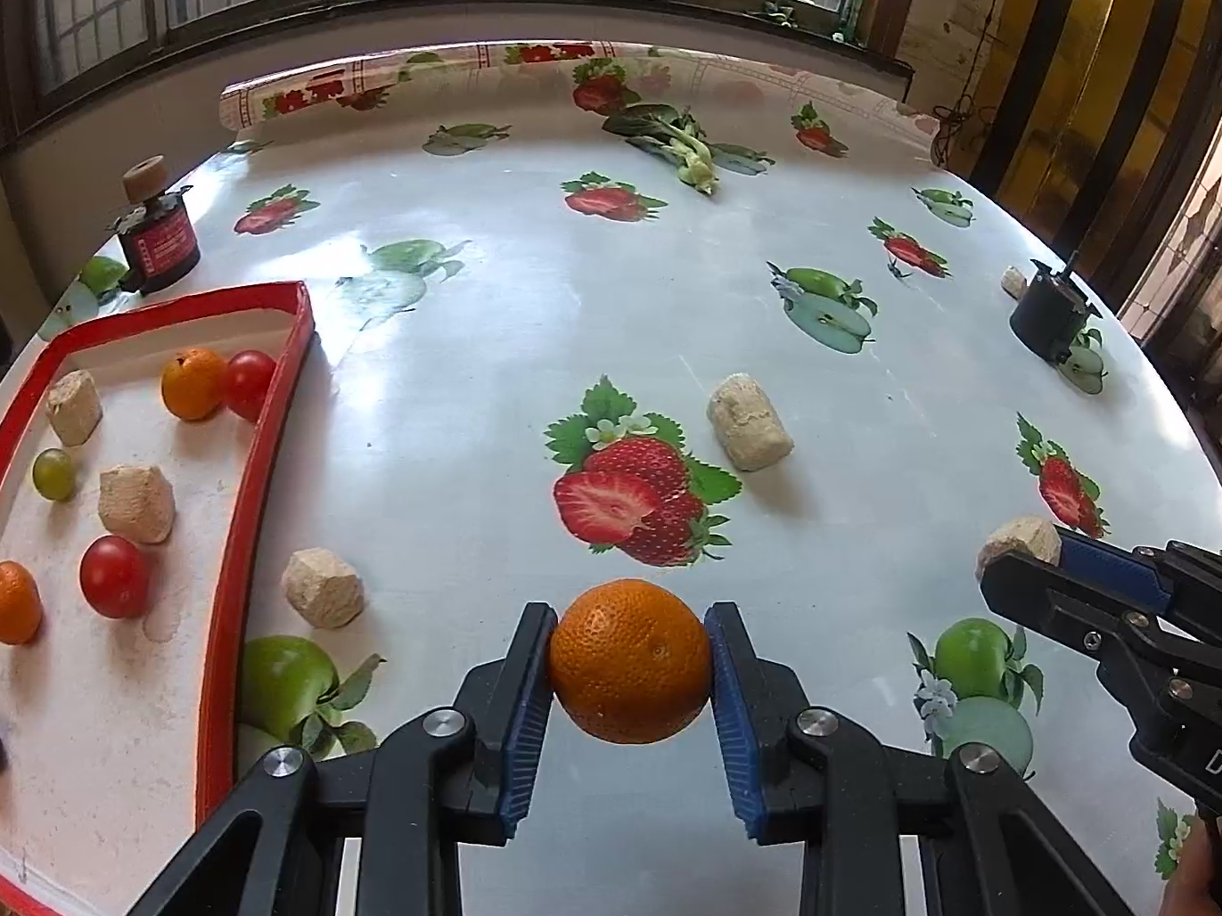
Query: Jaw opening for the pale cut block near (742, 417) (cm)? Digits only.
Result: 2.6
Query: How long is the pale cut block near (742, 417) in reality (cm)? Digits only.
Result: 3.9
